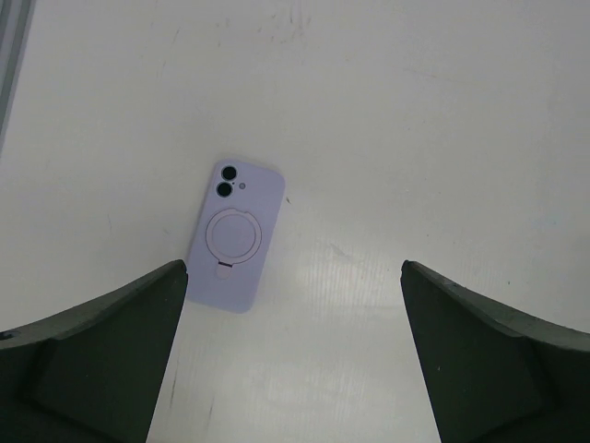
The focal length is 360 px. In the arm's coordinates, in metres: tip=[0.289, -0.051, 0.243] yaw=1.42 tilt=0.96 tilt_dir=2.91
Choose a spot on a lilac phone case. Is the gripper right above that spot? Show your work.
Lilac phone case: at (235, 235)
Going straight down, the gripper lands at: (269, 259)
Error right in the image ~ -0.035 m
Error up in the image ~ 0.025 m
Image right, in the arm's axes = (cos(yaw), sin(yaw)) = (cos(1.42), sin(1.42)) = (0.150, 0.989)
Image up, in the arm's axes = (-sin(yaw), cos(yaw)) = (-0.989, 0.150)
Move = error right * image right + error up * image up = -0.035 * (0.150, 0.989) + 0.025 * (-0.989, 0.150) = (-0.030, -0.031) m
New position = tip + move = (0.289, -0.051) + (-0.030, -0.031) = (0.259, -0.082) m
Length of the move = sqrt((-0.030)**2 + (-0.031)**2) = 0.043 m
Lined up (within 0.02 m)? 0.043 >= 0.02, so no
